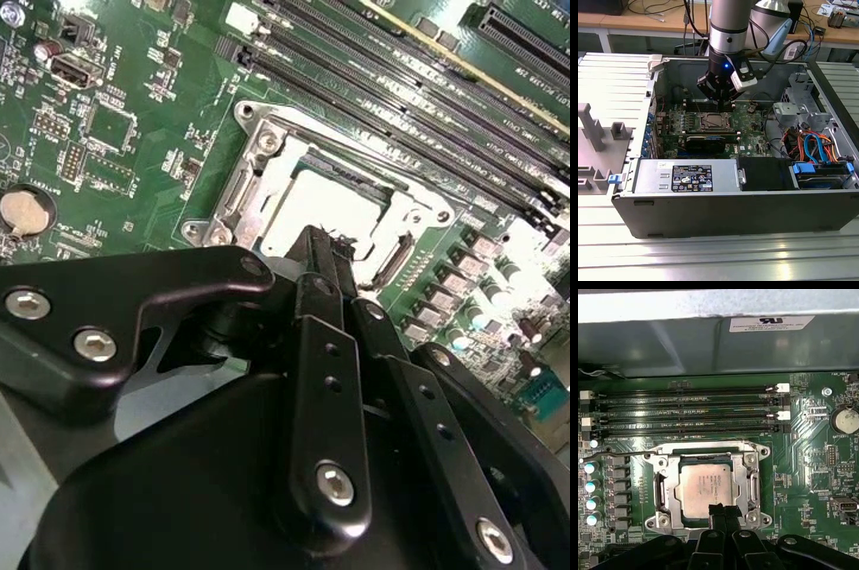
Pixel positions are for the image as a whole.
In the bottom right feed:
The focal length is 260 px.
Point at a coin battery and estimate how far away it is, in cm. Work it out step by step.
Pixel: (845, 420)
Endpoints: (843, 433), (847, 407)
Apparent span = sqrt((847 - 843)**2 + (433 - 407)**2) = 26 px
Actual span ~ 2.1 cm
Depth = focal length * actual span / apparent span = 260 * 2.1 / 26 = 21.0 cm
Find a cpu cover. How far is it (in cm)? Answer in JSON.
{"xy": [663, 486], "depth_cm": 20.4}
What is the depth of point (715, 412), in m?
0.207
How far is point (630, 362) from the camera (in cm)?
17.6
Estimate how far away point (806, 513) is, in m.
0.209
